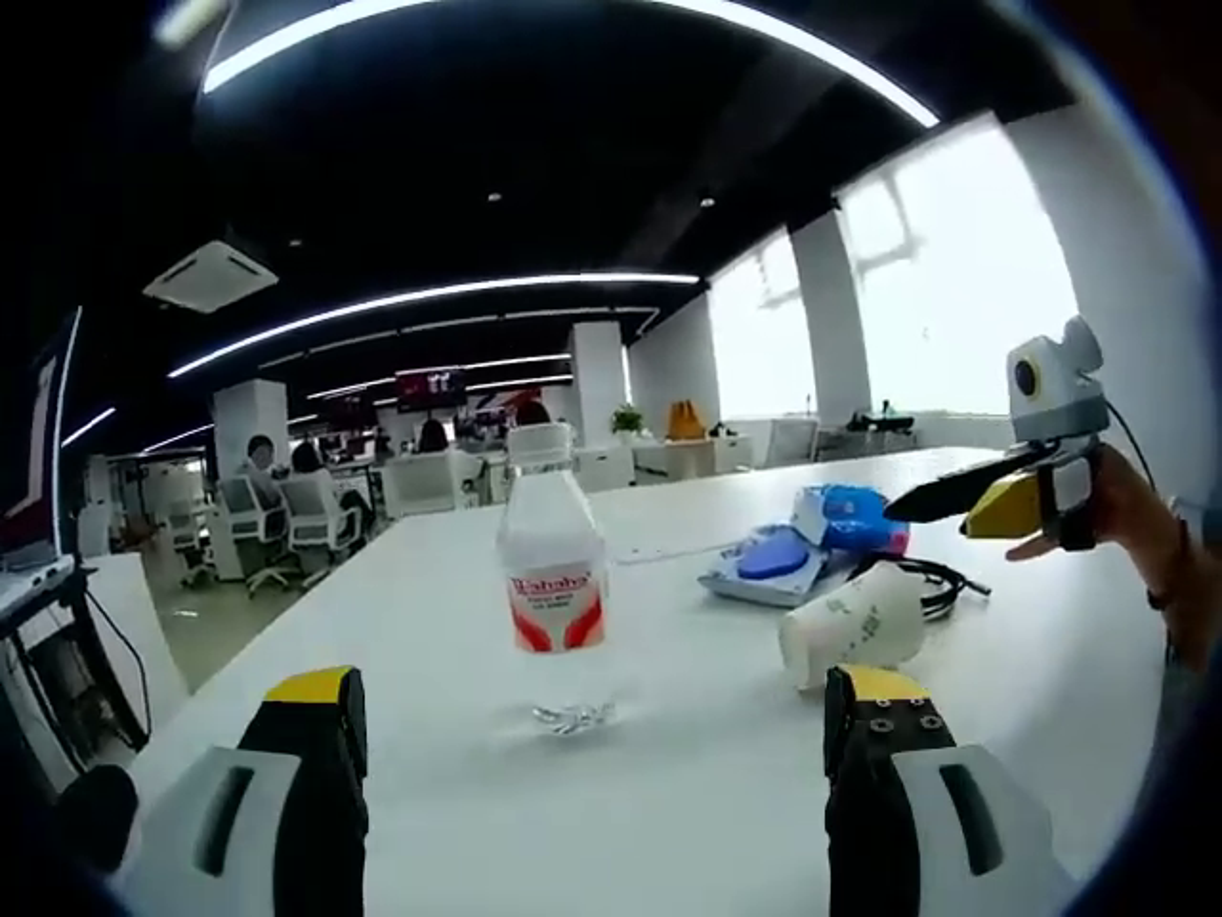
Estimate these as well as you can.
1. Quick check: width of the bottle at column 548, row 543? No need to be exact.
Best guess: 2 inches.
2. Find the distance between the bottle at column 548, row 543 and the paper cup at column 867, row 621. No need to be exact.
My estimate is 8 inches.
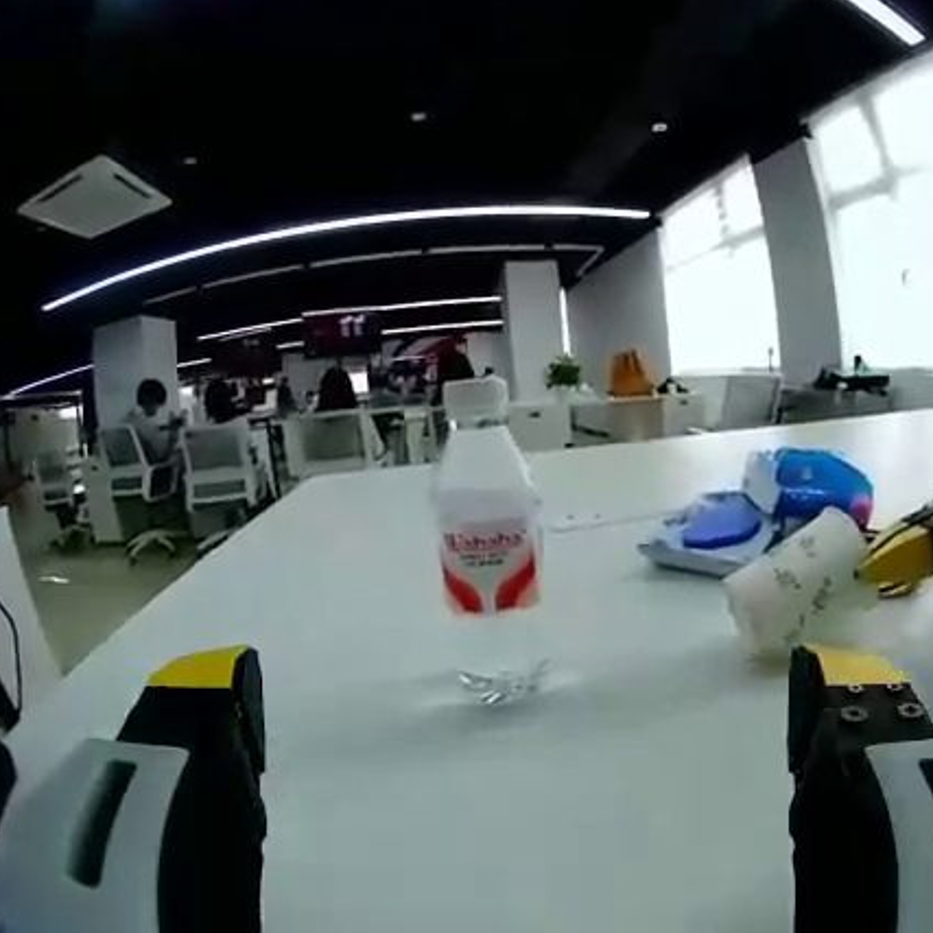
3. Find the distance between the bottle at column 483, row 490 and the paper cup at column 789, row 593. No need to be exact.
My estimate is 7 inches.
